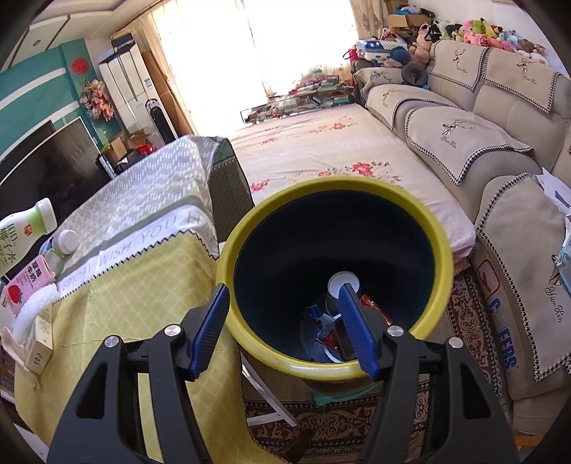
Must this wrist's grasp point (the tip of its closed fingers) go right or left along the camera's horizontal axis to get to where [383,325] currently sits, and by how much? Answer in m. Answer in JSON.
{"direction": "right", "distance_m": 0.041}

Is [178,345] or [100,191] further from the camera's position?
[100,191]

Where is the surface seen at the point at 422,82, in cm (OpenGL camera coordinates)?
(119.8, 130.6, -127.2)

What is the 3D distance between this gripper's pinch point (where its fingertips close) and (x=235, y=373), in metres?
0.09

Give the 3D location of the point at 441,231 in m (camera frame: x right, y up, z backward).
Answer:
(0.154, 0.002, -0.174)

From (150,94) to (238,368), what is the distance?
2.83 metres

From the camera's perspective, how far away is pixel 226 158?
1.661 ft

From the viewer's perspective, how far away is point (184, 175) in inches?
12.05

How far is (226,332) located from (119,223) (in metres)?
0.25

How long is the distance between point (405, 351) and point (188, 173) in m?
0.34

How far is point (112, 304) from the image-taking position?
6.47 inches

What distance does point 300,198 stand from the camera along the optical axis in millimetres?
284

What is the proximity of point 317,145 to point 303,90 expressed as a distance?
1.18 m

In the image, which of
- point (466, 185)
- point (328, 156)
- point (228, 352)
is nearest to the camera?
point (228, 352)

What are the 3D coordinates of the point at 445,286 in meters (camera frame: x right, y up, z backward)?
(0.132, -0.043, -0.141)

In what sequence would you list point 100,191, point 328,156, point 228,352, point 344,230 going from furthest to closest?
point 328,156 > point 100,191 > point 344,230 > point 228,352

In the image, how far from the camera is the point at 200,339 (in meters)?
0.07

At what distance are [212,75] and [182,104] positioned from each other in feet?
1.76

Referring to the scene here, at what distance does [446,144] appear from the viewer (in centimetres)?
70.8

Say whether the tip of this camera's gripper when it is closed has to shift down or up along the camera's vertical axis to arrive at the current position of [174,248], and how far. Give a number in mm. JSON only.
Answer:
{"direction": "up", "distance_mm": 22}

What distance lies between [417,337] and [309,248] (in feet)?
0.70

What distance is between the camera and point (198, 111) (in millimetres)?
2412

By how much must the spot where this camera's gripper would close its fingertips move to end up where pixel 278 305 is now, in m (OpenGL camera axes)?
(-0.008, -0.068, -0.178)

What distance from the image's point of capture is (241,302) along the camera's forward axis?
213 millimetres

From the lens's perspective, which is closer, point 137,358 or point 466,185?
point 137,358

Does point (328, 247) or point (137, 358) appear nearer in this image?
point (137, 358)

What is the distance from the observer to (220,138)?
46.6cm
